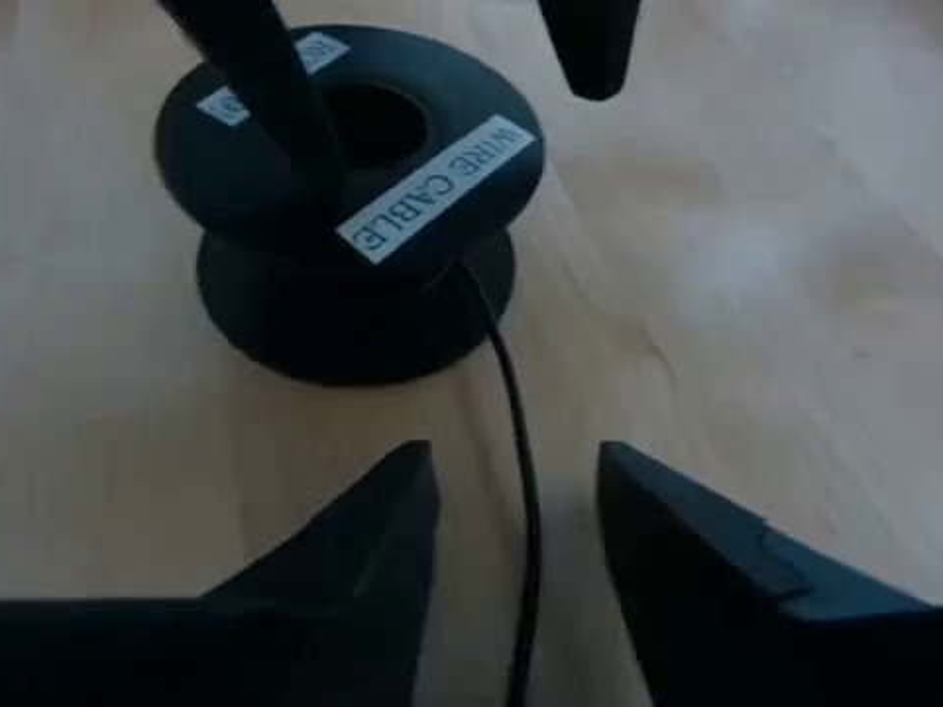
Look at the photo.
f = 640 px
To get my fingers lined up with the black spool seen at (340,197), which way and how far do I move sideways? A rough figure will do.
left: 3 cm

